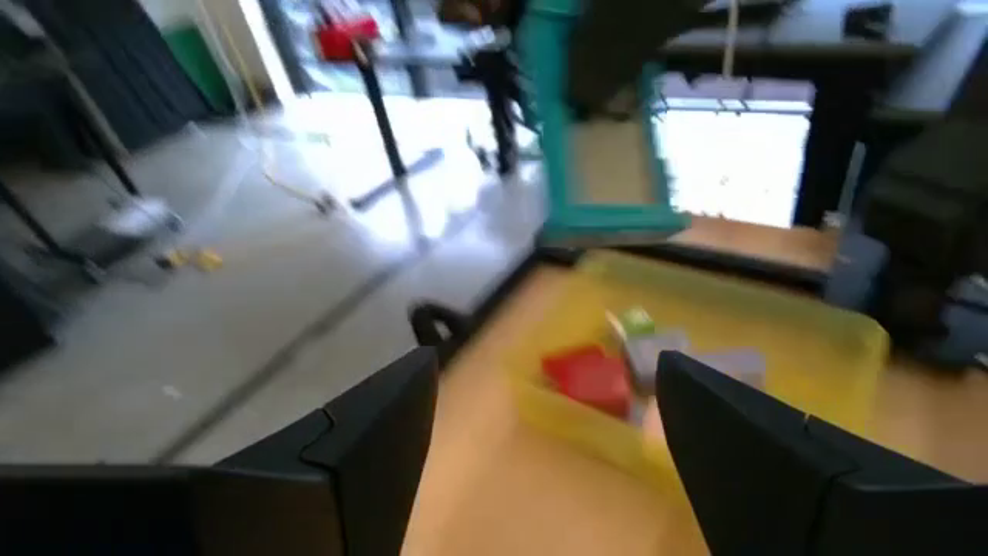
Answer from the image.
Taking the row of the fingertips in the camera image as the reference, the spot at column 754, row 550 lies below it.
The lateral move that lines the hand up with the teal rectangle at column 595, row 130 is 1.5 cm right.
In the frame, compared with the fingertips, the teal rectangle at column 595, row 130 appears higher.
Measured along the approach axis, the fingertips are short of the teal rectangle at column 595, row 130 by 3.9 cm.
